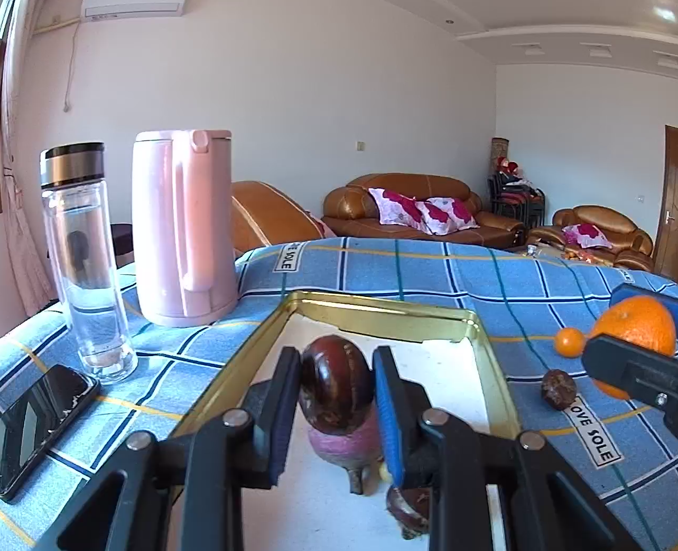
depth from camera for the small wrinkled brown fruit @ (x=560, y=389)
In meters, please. Somewhere near 0.223m.
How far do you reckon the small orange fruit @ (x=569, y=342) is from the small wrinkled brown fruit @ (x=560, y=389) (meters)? 0.103m or so.
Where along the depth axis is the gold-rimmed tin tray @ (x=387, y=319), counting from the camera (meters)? About 0.328m from the camera.
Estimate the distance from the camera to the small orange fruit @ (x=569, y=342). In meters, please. I'd say 0.296m.
